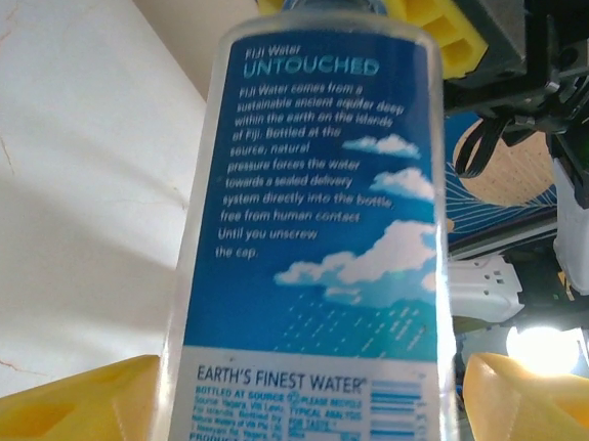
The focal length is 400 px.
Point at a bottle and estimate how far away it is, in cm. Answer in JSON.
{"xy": [316, 353], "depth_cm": 6.1}
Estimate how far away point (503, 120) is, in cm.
18.9
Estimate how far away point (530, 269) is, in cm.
43.5
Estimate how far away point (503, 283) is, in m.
0.424
